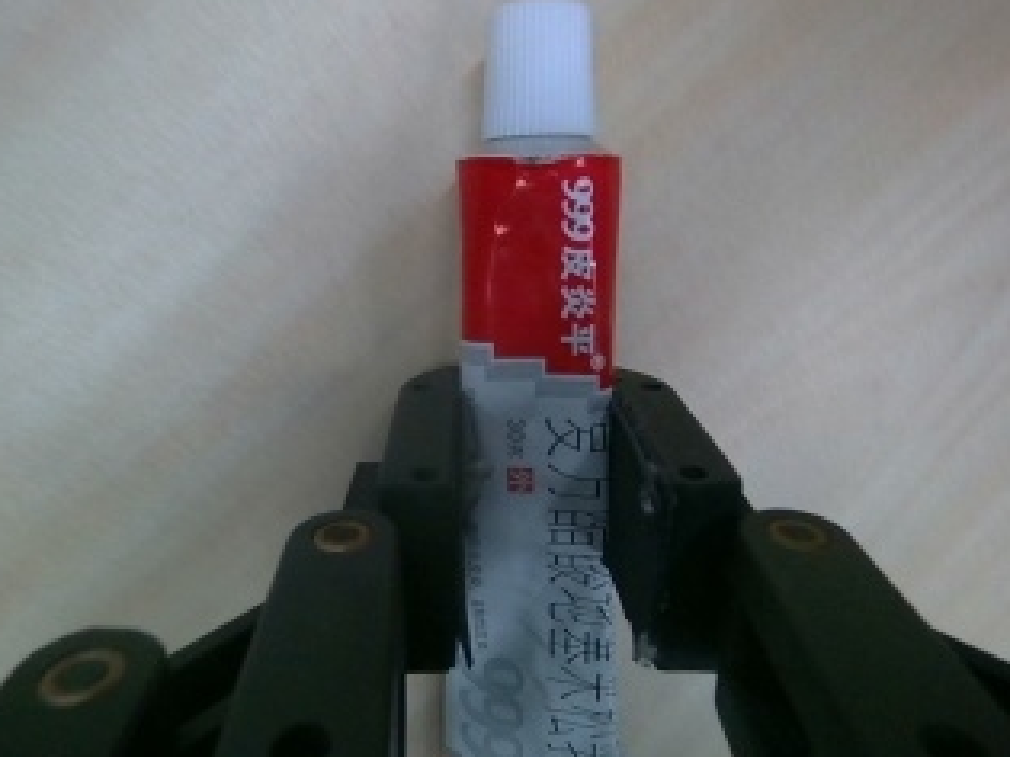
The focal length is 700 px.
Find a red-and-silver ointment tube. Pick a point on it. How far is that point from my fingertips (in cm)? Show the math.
Where the fingertips would meet: at (524, 428), depth ≈ 11.4 cm
Red-and-silver ointment tube: at (533, 694), depth ≈ 9.6 cm
Ahead = object depth − fingertip depth = 9.6 − 11.4 = -1.8 cm
Right of the fingertips ≈ 0.0 cm
Down from the fingertips ≈ 3.6 cm
Straight-line distance = √(ahead² + right² + down²) = √((-1.8)² + 0.0² + 3.6²) = 4.0 cm
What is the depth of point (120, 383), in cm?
10.1
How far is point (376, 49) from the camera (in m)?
0.097
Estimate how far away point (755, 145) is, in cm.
11.0
